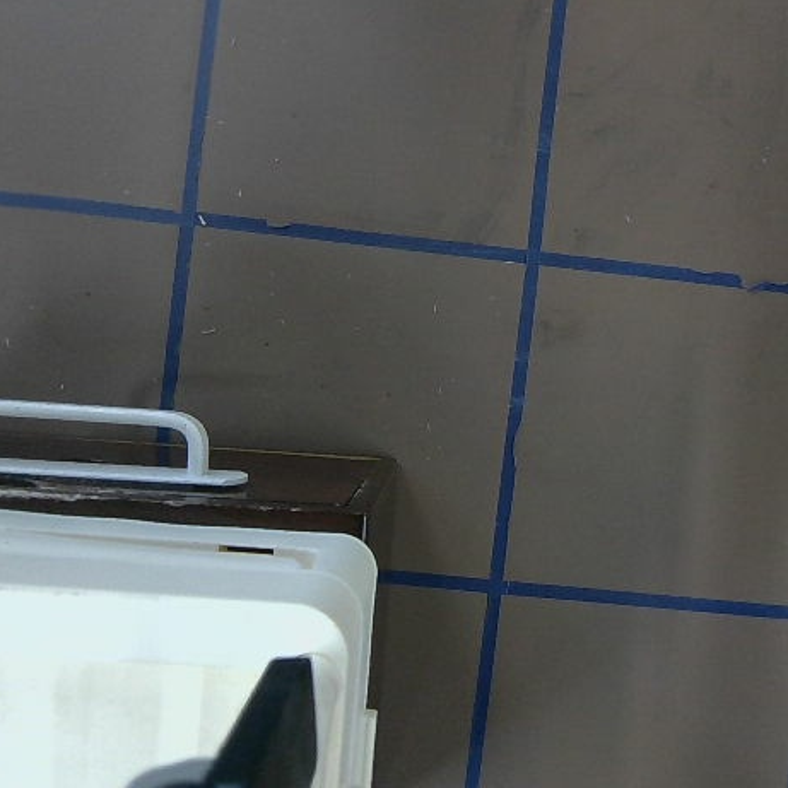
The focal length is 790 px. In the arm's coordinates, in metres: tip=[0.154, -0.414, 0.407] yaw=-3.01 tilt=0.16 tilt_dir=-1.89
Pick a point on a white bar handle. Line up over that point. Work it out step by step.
White bar handle: at (197, 476)
Going straight down, the gripper lands at: (473, 486)
Error right in the picture ≈ -0.147 m
Error up in the picture ≈ 0.023 m
Picture right, in the arm's axes = (cos(yaw), sin(yaw)) = (cos(-3.01), sin(-3.01)) = (-0.991, -0.131)
Picture up, in the arm's axes = (-sin(yaw), cos(yaw)) = (0.131, -0.991)
Move = error right × picture right + error up × picture up = -0.147 × (-0.991, -0.131) + 0.023 × (0.131, -0.991) = (0.149, -0.004) m
Target = tip + move = (0.154, -0.414) + (0.149, -0.004) = (0.303, -0.418) m
Distance to move = √(0.149² + (-0.004)²) = 0.149 m
Lined up to begin with (within 0.02 m)? 0.149 ≥ 0.02, so no
